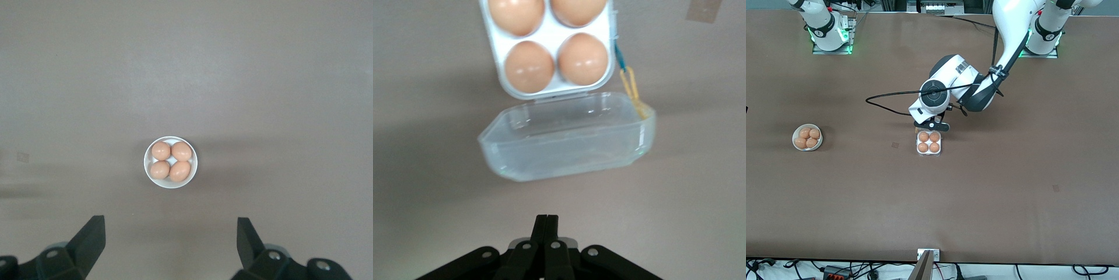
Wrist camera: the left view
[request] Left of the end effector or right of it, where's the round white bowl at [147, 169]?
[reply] Left.
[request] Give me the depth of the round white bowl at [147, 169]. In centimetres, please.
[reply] About 50.5 centimeters.
